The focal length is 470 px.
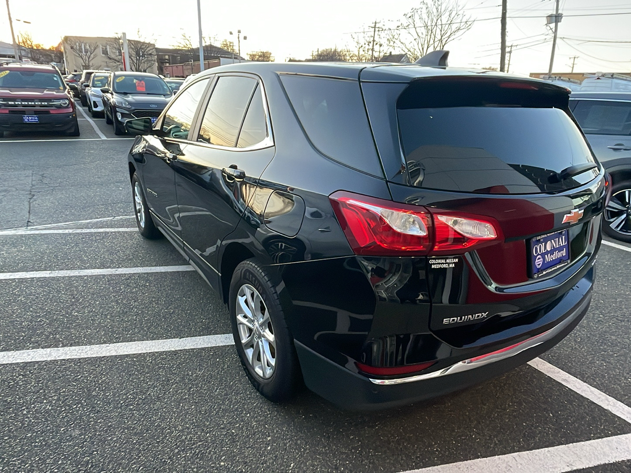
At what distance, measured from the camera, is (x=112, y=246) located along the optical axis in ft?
15.7

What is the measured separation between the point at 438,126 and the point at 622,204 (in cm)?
461

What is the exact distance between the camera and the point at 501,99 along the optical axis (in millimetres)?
2205

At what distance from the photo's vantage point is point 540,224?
196 centimetres

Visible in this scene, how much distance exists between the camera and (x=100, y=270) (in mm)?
4174

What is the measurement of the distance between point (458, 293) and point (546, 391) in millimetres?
1334

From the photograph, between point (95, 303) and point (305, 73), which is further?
point (95, 303)

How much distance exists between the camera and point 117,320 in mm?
3343

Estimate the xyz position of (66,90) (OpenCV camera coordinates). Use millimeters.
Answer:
(-6408, -3757, 12320)

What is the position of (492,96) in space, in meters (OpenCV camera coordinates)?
(0.82, -0.65, 2.17)

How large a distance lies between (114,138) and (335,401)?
494 inches

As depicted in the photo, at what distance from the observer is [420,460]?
2.17 meters

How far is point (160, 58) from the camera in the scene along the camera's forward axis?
237ft

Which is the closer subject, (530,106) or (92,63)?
(530,106)

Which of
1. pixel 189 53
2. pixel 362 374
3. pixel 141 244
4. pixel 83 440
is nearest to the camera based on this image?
pixel 362 374

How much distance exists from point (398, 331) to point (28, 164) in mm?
9294

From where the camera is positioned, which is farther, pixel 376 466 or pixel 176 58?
pixel 176 58

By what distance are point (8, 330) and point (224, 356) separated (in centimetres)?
149

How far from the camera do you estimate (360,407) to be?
1.95m

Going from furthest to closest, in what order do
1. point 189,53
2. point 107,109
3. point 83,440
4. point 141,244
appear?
point 189,53
point 107,109
point 141,244
point 83,440

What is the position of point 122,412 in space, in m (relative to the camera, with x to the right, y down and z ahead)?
(-0.98, 0.90, 2.44)

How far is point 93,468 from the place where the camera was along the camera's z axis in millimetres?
2099

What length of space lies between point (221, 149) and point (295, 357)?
53.0 inches
